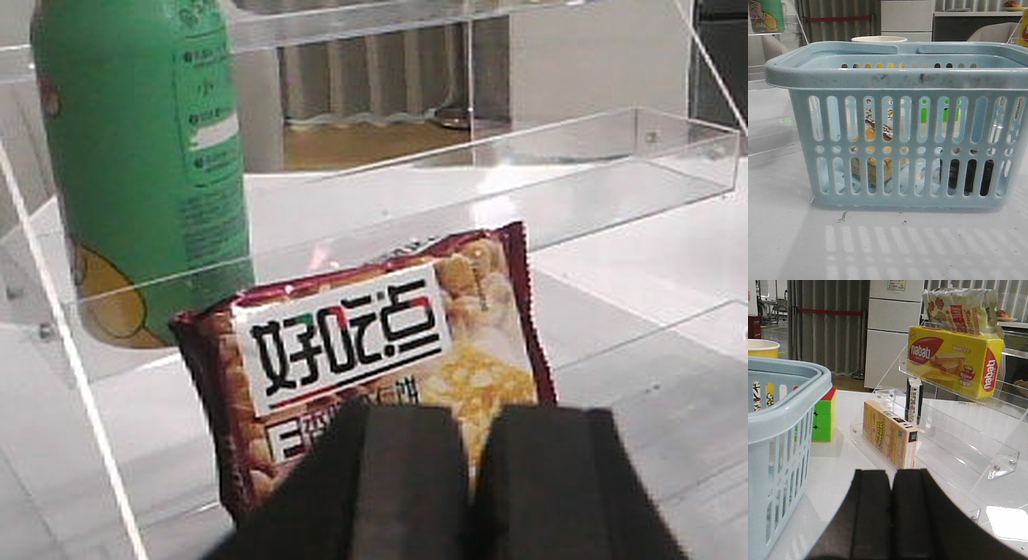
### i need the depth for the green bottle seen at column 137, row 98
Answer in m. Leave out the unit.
0.355

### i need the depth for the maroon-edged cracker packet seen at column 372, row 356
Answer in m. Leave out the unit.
0.374

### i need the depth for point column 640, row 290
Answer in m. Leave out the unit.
0.661

